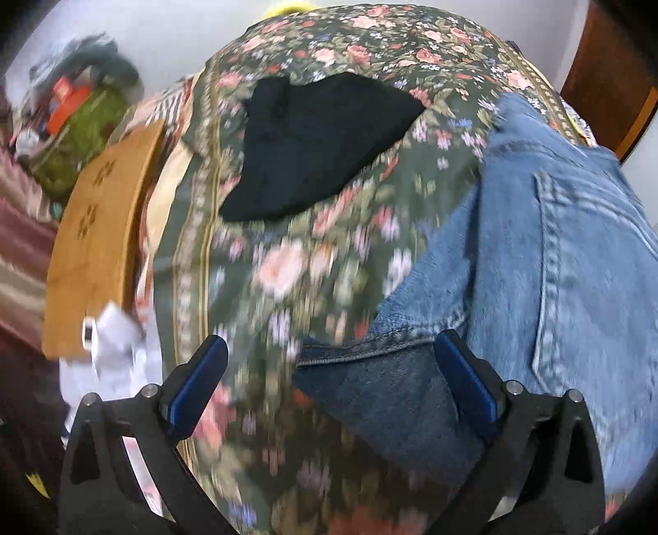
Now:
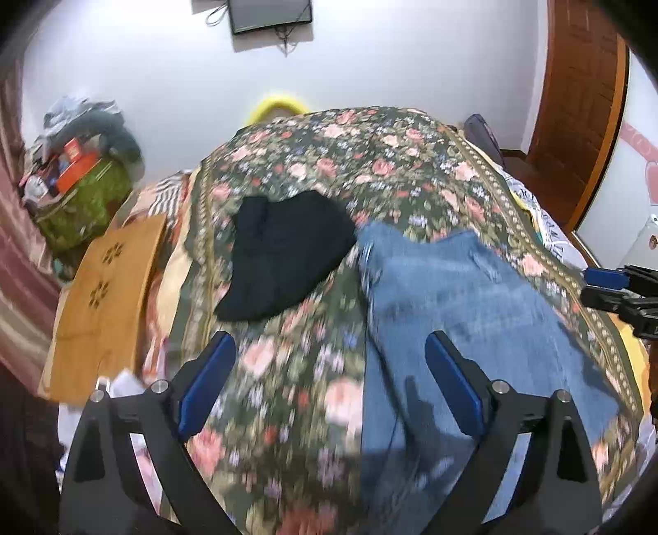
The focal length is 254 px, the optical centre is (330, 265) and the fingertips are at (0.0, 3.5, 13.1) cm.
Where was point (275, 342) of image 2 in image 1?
[305, 247]
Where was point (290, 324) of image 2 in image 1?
[325, 221]
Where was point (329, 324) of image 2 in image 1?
[404, 216]
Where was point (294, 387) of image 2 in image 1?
[344, 314]
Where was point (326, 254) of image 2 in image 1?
[372, 136]
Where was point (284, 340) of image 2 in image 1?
[320, 242]
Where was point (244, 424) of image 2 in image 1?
[263, 371]
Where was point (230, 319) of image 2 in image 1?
[240, 220]
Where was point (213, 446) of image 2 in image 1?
[219, 405]
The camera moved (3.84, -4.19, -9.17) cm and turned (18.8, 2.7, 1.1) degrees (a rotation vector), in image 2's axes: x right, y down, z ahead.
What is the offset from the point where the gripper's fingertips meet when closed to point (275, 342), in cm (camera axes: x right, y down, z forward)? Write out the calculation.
Match in image 1: (305, 247)
Lens distortion: too large to triangulate
Depth by eye ≈ 32.4 cm
Right of the camera ≈ -7.4 cm
Down from the camera ≈ 10.4 cm
From the fingertips = (right, down, depth) - fingertips = (-7.4, 10.4, 32.4) - (0.0, 3.5, 13.1) = (-7.4, 6.9, 19.3) cm
Between the fingers? no
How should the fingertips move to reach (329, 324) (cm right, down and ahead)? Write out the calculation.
Match in image 1: (404, 216)
Lens distortion: small
Without the rotation = (404, 216) rotated by (-18.8, -2.7, -1.1) degrees = (390, 299)
Parallax in x = 390 - 329 = 61 px
Pixels from centre = 390 - 330 = 60 px
Depth = (focal length × move right - pixels from centre × move ahead) / parallax = (254 × 3.84 - 60 × (-9.17)) / 61 = (975.36 - (-550.2)) / 61 = 1525.56 / 61 = 25.0 cm
Right of the camera = (x - centre x) × depth / focal length = (329 - 330) × 25.0 / 254 = -0.1 cm
Down from the camera = (y - centre y) × depth / focal length = (324 - 265) × 25.0 / 254 = 5.8 cm
From the fingertips = (right, down, depth) - fingertips = (-0.1, 5.8, 25.0) - (0.0, 3.5, 13.1) = (-0.1, 2.3, 11.9) cm
Between the fingers? no
